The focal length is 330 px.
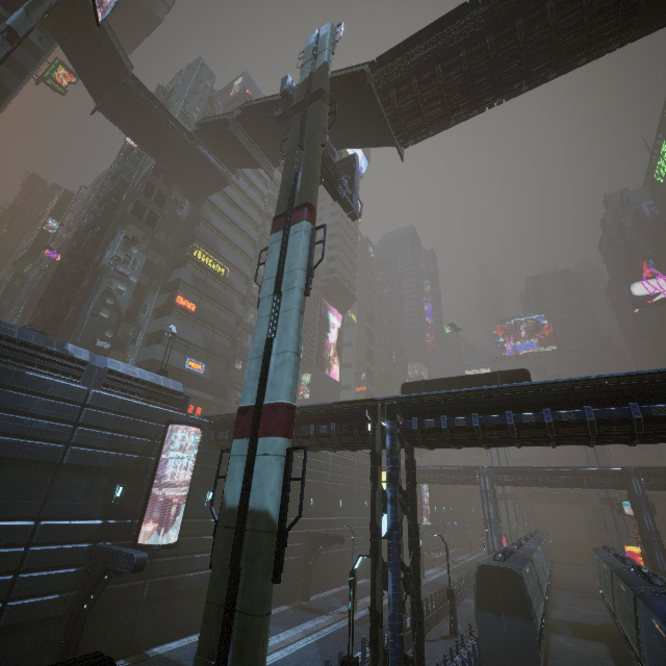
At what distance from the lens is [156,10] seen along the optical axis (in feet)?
153

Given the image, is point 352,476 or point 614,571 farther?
point 352,476

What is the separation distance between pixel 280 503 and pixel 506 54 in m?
22.7

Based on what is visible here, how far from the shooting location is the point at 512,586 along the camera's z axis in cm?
1728

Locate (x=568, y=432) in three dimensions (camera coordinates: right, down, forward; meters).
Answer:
(9.11, 3.84, 12.88)

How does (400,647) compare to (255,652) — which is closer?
(255,652)

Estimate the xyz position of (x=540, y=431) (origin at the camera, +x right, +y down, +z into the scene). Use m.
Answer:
(8.29, 3.93, 13.30)

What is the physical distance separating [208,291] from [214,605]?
3274 centimetres

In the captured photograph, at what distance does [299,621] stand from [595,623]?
91.0 feet

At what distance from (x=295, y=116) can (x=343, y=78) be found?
4.45 meters

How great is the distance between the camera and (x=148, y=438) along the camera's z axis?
1944cm

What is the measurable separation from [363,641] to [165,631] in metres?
10.9

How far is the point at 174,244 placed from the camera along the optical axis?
38344 millimetres

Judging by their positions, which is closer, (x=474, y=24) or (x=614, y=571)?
(x=474, y=24)

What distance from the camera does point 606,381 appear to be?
12.7 m

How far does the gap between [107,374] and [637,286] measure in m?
92.1

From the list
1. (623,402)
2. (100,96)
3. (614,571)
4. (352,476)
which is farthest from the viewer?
(352,476)

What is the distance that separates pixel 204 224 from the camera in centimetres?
3925

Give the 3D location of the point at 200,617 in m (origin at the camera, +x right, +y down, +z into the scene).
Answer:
(-8.01, 17.19, 20.11)

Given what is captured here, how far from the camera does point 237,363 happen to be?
45500 millimetres

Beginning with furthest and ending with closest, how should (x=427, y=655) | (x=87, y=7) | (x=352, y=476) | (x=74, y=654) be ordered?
(x=352, y=476), (x=87, y=7), (x=427, y=655), (x=74, y=654)

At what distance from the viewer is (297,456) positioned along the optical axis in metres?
30.4

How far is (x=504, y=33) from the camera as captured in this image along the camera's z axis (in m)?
16.5
